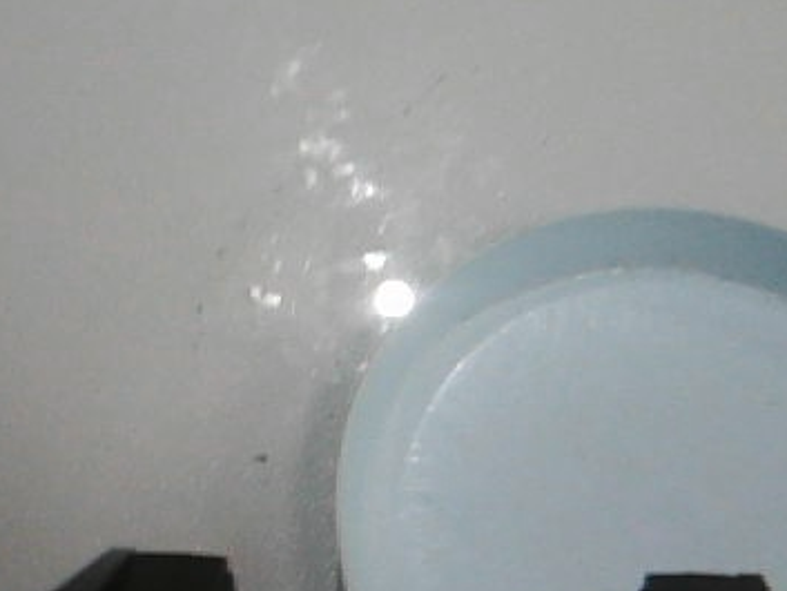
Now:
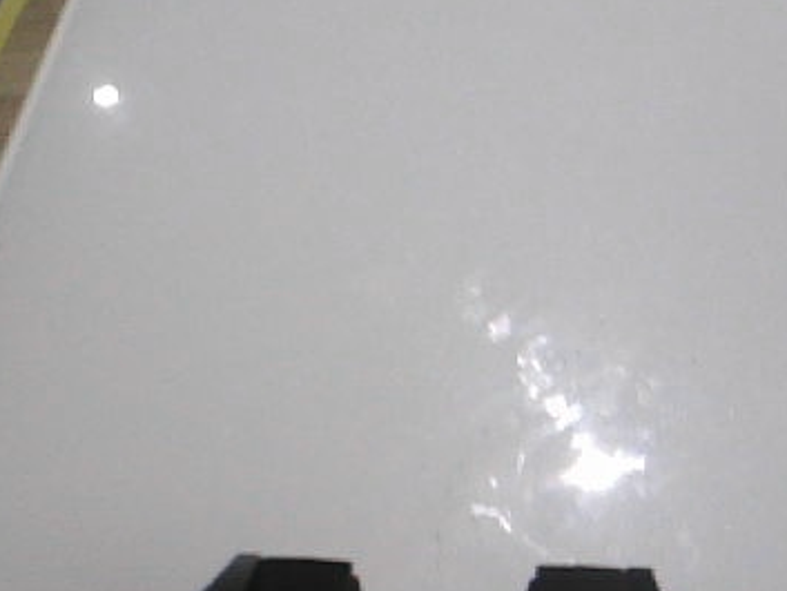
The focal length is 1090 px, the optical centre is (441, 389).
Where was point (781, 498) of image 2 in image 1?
[619, 316]
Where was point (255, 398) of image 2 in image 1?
out of view
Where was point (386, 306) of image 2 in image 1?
[173, 7]
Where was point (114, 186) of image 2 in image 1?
out of view
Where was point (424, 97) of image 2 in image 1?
out of view
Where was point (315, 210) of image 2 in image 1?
out of view
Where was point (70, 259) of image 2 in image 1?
out of view
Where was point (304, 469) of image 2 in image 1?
[32, 194]
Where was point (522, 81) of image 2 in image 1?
out of view
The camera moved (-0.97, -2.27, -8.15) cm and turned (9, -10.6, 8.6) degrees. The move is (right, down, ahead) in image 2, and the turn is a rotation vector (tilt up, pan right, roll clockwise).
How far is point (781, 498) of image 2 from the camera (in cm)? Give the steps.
Match in image 1: (619, 316)
Lens distortion: small
Without the rotation = (619, 316) rotated by (-9, 10.6, -8.6) degrees = (834, 445)
Parallax in x = 834 - 781 = 53 px
Pixels from centre = 834 - 441 = 393 px
Depth = (focal length · move right - pixels from centre · move ahead) / parallax = (1090 · (-0.97) - 393 · (-8.15)) / 53 = (-1057.3 - (-3202.95)) / 53 = 2145.65 / 53 = 40.5 cm
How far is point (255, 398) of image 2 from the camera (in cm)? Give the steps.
Match in image 1: out of view, so can't triangulate
Depth ≈ 47.3 cm
